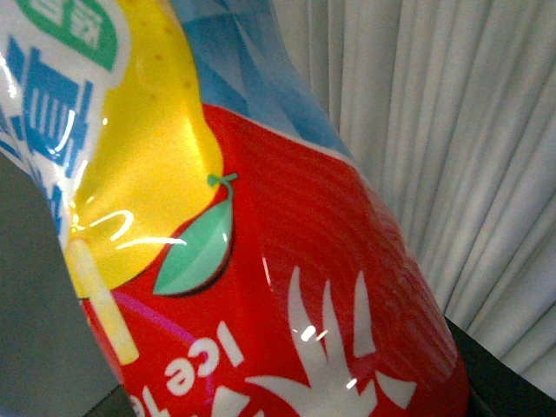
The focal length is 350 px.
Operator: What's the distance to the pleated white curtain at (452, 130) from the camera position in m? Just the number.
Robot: 0.341
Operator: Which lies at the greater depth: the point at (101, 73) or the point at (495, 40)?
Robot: point at (495, 40)
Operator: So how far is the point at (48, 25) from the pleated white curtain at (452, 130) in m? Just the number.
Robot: 0.359
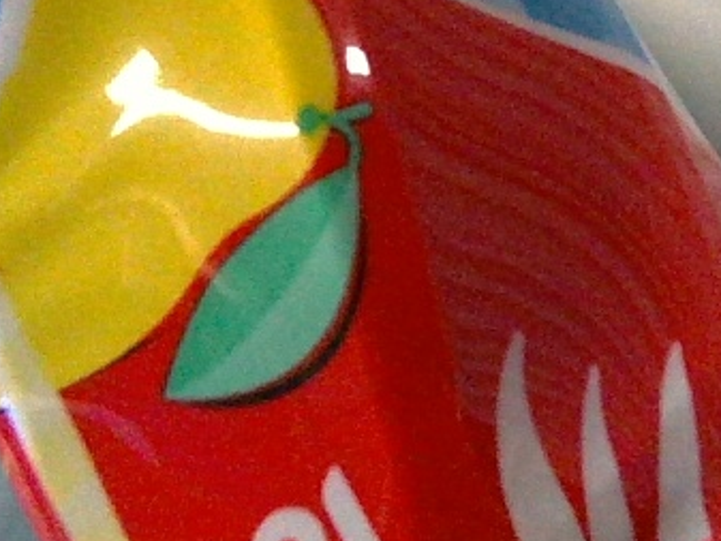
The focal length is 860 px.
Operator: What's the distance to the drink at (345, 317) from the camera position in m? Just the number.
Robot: 0.058
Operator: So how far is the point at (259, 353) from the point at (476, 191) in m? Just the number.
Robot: 0.018
